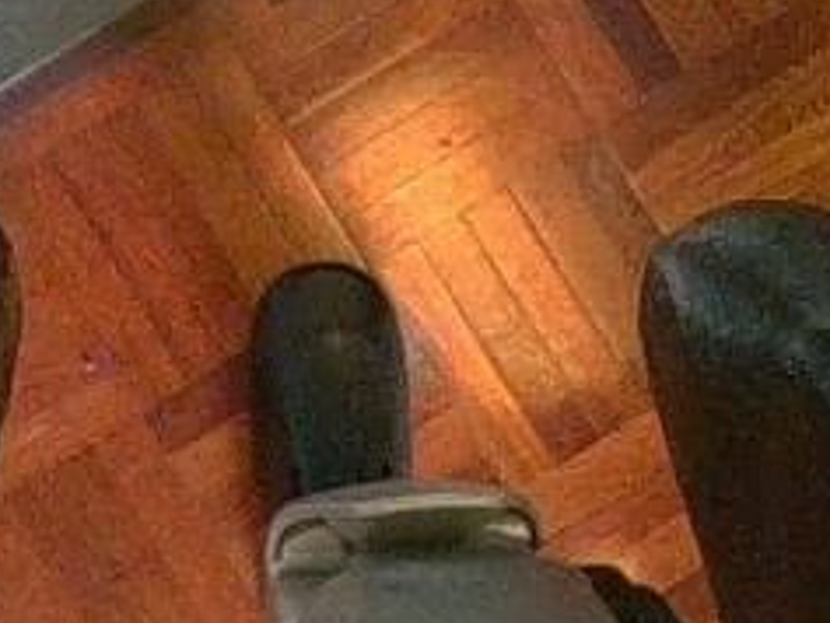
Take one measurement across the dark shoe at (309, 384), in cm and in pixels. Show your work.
True span ≈ 6.5 cm
Opposite edges: (257, 387), (404, 379)
Span in the image = √((404 − 257)² + (387 − 379)²) = 147 px
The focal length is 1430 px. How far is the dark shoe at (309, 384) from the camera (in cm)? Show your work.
Distance from the camera = focal length × true span ÷ span in the image = 1430 × 6.5 ÷ 147 = 63.2 cm
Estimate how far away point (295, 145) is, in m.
0.656
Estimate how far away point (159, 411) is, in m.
0.657
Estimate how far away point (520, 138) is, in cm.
65.6
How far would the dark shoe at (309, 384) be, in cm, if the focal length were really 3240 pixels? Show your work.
Distance from the camera = focal length × true span ÷ span in the image = 3240 × 6.5 ÷ 147 = 143.3 cm
